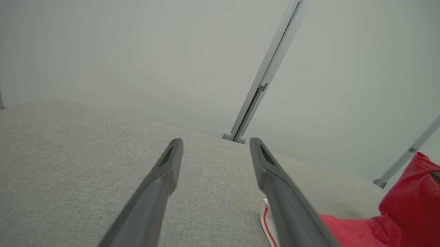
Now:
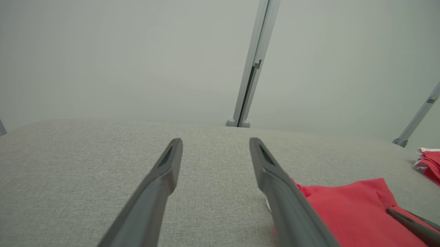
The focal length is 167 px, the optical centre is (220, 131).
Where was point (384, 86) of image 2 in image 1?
[372, 128]
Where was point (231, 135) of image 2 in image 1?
[231, 149]
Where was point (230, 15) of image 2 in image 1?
[248, 38]
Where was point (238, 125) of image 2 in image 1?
[233, 139]
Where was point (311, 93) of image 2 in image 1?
[306, 123]
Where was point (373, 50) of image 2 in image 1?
[367, 95]
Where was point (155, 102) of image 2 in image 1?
[160, 103]
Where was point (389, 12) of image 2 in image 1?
[387, 64]
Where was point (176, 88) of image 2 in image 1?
[183, 93]
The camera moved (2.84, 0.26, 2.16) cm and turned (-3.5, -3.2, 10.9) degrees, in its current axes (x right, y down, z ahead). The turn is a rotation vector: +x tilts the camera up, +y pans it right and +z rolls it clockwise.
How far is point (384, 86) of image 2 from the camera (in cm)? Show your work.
Match in image 1: (372, 128)
Lens distortion: too large to triangulate
Depth ≈ 75.1 cm
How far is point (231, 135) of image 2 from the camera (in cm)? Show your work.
Match in image 1: (231, 149)
Lens distortion: small
Corrected for the turn = (231, 149) rotated by (3.5, 3.2, -10.9) degrees = (243, 136)
Disparity in x = 243 - 231 = 12 px
Pixels from centre = 243 - 220 = 23 px
Depth = (focal length × move right - pixels from centre × move ahead) / disparity = (167 × 2.84 - 23 × 2.16) / 12 = (474.28 - 49.68) / 12 = 424.6 / 12 = 35.4 cm
